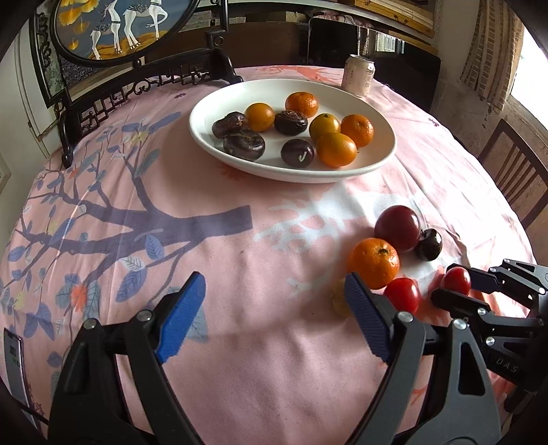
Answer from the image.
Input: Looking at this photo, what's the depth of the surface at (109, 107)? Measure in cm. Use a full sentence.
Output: From where the picture was taken, the surface at (109, 107) is about 28.0 cm away.
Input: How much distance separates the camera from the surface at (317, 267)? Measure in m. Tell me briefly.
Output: The surface at (317, 267) sits 0.149 m from the camera.
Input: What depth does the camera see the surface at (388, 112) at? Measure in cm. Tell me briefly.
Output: The surface at (388, 112) is at a depth of 31.0 cm.
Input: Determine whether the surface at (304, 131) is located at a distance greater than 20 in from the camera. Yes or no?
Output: no
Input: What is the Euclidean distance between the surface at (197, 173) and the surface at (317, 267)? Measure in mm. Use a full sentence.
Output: The vector from the surface at (197, 173) to the surface at (317, 267) has a length of 146 mm.
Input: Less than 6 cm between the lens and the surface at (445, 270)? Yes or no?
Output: no
